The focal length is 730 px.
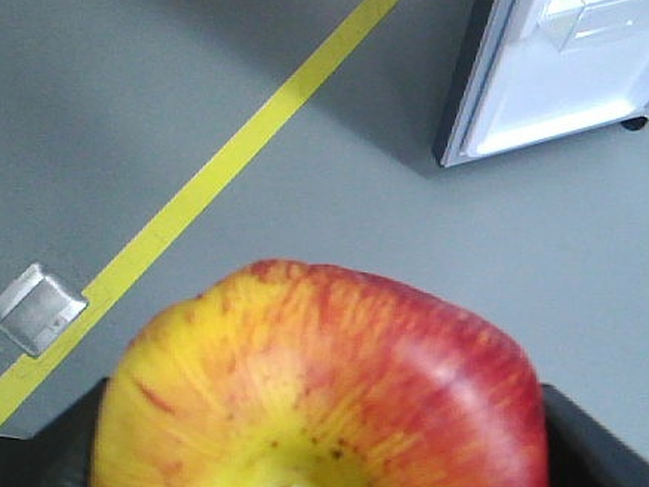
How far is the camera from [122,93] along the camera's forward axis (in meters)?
1.33

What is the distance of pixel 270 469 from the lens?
0.317 ft

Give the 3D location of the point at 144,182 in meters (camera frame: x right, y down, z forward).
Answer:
(-0.307, -0.104, 1.248)

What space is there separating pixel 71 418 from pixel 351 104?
4.103ft

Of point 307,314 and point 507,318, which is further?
point 507,318

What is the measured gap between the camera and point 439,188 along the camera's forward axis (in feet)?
4.09

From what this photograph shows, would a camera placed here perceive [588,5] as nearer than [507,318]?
Yes

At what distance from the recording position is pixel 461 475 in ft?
0.30

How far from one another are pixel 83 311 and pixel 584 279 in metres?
0.80

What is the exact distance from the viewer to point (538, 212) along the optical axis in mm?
1229

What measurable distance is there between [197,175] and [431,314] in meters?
1.18

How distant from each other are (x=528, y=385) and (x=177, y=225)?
1144mm

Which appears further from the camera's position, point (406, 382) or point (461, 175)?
point (461, 175)

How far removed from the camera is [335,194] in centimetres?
124.1

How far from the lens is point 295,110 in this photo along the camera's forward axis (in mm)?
1313

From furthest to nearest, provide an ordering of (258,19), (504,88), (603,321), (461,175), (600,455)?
(258,19), (461,175), (603,321), (504,88), (600,455)

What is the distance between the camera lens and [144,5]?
1.42 m

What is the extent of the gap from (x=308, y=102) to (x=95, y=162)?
388 millimetres

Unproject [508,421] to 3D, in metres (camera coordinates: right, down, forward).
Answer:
(0.024, 0.024, 0.096)

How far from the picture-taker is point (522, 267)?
1.19 meters

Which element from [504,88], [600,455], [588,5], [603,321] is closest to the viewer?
[600,455]

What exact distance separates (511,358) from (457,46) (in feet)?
4.42

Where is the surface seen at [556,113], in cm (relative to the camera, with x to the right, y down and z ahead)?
(36.7, -20.7, 115.5)
